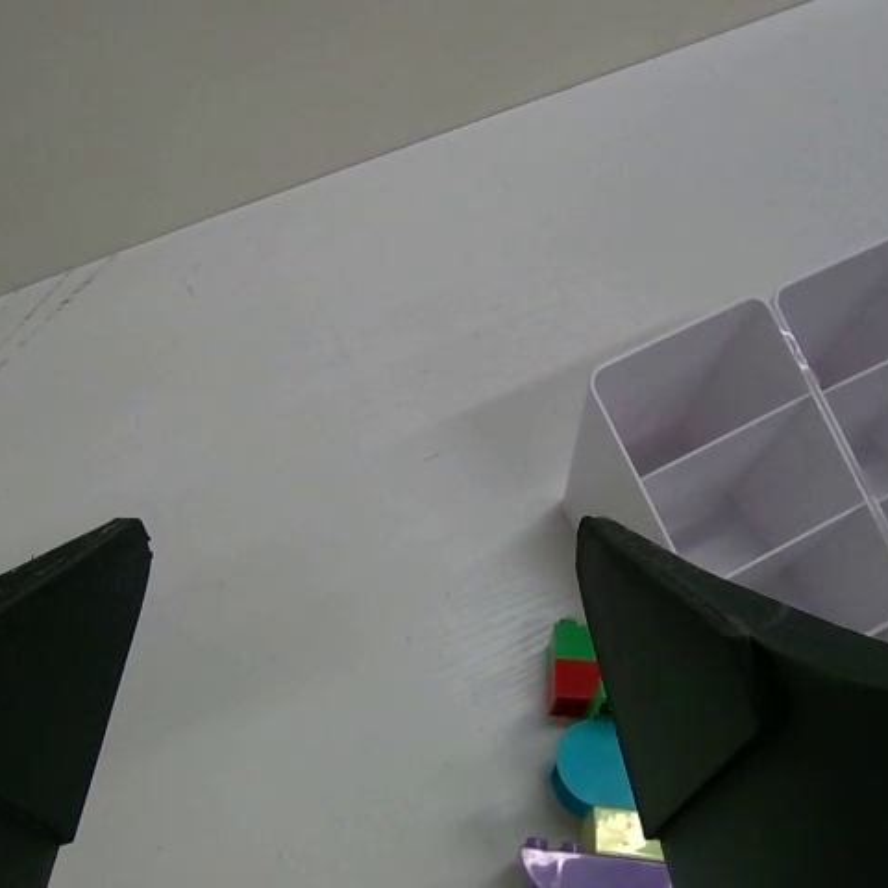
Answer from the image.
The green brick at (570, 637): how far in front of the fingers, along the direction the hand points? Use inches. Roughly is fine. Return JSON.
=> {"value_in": 3}
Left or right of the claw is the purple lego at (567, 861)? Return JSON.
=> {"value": "right"}
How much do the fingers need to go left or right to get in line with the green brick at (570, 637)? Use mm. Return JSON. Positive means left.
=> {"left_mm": -101}
